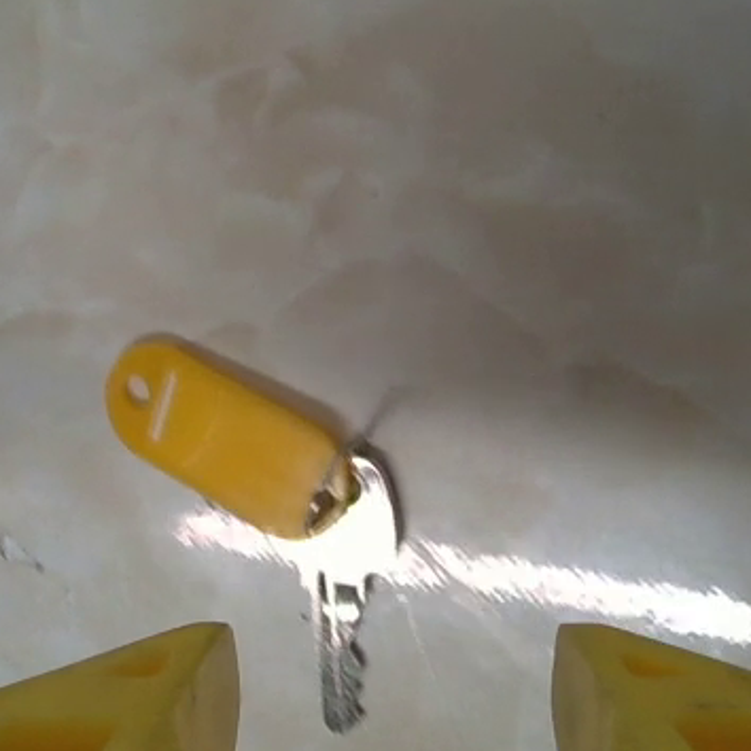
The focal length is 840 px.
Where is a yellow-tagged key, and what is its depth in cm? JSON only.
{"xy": [255, 457], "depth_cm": 14.1}
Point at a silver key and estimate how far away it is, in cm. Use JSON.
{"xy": [340, 561], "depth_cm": 14.3}
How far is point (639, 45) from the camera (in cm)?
11.2
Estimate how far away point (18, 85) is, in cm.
14.4
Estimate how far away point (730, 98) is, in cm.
10.9
